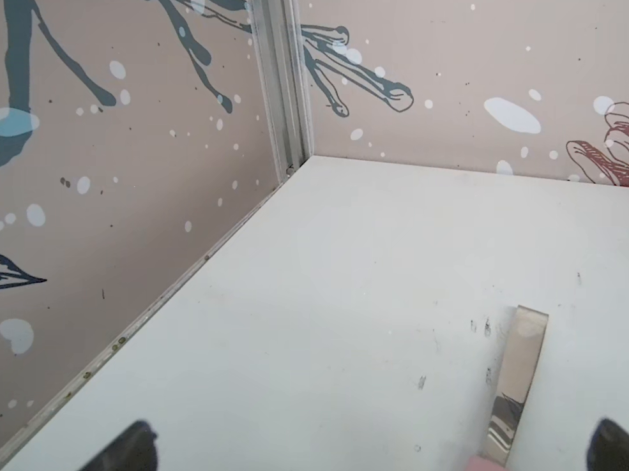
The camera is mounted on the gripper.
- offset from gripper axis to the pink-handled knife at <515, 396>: 8.0 centimeters to the right and 10.8 centimeters down
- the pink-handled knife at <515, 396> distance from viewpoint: 23.2 centimeters
